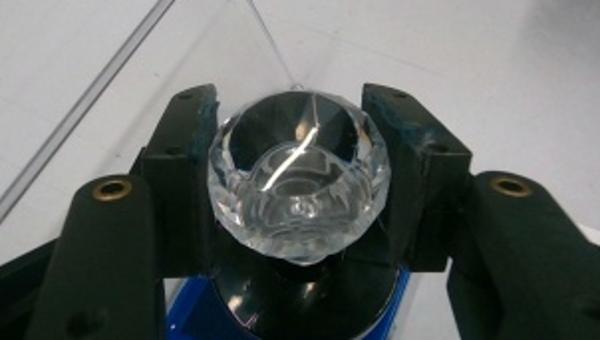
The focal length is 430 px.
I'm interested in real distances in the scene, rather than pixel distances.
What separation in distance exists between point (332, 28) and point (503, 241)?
20.8cm

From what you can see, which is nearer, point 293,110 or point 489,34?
point 293,110

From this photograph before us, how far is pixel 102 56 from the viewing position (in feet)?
0.801

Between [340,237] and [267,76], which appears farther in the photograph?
[267,76]

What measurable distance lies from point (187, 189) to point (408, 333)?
0.462 ft

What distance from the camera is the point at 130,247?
0.205 ft

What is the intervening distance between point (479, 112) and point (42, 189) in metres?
0.212

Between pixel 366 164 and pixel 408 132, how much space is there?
0.037 feet

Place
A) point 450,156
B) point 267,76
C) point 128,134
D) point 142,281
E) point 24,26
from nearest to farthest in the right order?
point 142,281
point 450,156
point 128,134
point 267,76
point 24,26

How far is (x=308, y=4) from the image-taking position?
261 millimetres

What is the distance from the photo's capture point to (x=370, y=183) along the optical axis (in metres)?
0.096

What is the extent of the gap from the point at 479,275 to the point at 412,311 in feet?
0.399

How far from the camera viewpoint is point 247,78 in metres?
0.222

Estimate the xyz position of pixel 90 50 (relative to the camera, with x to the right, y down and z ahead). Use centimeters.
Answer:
(-12.6, -7.2, 24.6)

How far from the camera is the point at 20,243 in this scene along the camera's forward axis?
6.21 inches

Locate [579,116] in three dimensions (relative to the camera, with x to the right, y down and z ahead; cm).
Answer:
(14.3, -2.8, 23.2)

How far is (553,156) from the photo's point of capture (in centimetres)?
22.2

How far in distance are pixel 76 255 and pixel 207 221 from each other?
0.104 feet

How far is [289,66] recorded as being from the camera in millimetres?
243

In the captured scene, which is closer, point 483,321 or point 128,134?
point 483,321

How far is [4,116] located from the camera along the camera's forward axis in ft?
0.747

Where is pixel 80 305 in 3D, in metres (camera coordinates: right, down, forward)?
(-0.028, 0.017, 0.053)

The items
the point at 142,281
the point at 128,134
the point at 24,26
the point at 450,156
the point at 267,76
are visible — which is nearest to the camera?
the point at 142,281
